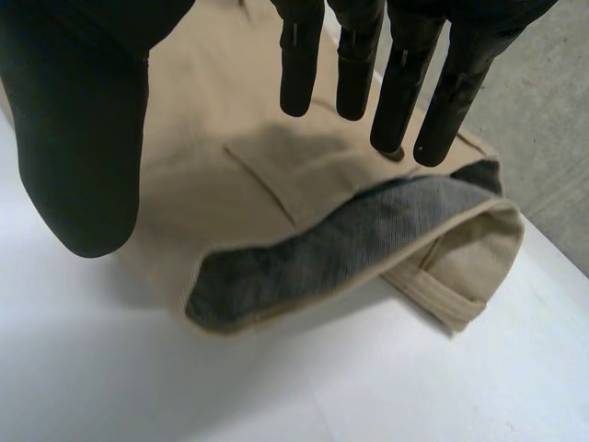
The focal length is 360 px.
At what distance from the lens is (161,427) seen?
21.6 cm

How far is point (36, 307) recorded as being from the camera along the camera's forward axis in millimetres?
235

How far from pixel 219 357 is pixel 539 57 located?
63.2 centimetres

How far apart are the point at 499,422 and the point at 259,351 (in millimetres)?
207

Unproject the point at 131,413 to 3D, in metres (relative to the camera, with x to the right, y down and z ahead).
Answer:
(-0.096, 0.117, 0.215)

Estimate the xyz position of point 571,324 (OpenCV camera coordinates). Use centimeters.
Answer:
(31.1, 11.9, 39.9)

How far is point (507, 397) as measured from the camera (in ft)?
1.017

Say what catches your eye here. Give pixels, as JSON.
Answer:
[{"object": "grey-lined waistband", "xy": [340, 250]}]

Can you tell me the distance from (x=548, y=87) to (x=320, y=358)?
0.550 meters

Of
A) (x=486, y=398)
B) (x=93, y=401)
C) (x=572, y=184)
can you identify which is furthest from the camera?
(x=572, y=184)

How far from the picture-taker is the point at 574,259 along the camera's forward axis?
513 millimetres

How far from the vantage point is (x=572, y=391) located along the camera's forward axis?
337mm

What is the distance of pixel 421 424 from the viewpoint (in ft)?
0.892

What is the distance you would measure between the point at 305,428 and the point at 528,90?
0.595m

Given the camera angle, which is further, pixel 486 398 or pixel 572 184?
pixel 572 184

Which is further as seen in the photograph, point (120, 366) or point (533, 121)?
point (533, 121)

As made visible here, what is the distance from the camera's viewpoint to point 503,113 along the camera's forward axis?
592mm

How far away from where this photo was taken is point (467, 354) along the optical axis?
32.1 centimetres
